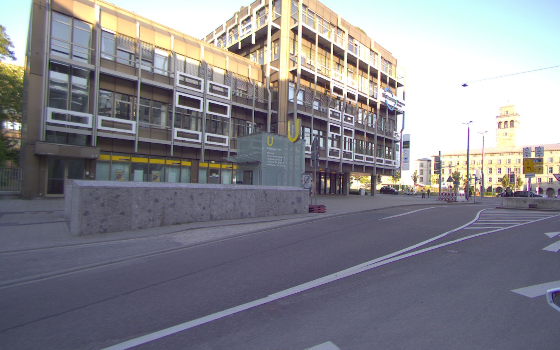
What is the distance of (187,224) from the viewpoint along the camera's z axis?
29.0ft

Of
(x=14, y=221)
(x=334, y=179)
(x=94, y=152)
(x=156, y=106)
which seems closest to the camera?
(x=14, y=221)

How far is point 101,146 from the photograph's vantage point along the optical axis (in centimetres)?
1942

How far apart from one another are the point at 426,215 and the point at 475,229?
4.47 metres

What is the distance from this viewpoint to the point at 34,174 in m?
17.1

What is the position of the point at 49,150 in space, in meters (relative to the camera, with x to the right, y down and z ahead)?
(-13.33, -1.44, 16.47)

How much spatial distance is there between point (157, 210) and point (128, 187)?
3.40ft

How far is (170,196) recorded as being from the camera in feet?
29.2

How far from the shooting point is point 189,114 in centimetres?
2452

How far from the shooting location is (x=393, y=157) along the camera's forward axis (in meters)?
45.0

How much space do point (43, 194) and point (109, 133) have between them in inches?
201

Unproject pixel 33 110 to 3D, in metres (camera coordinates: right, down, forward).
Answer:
(-14.74, -3.81, 17.03)

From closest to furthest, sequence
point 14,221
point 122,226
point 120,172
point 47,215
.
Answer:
point 122,226
point 14,221
point 47,215
point 120,172

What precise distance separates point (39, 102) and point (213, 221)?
1558 cm

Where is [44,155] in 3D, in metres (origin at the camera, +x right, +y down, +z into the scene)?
(-14.44, -1.25, 17.42)

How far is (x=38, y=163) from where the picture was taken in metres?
17.2

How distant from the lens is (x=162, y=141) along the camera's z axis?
69.3 feet

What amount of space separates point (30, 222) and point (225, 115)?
17314 millimetres

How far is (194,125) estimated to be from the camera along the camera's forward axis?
24165 millimetres

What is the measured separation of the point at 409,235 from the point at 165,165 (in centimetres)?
2014

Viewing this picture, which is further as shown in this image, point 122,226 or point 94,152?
point 94,152

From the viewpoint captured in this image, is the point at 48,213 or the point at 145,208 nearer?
the point at 145,208

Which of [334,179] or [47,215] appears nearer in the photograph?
[47,215]
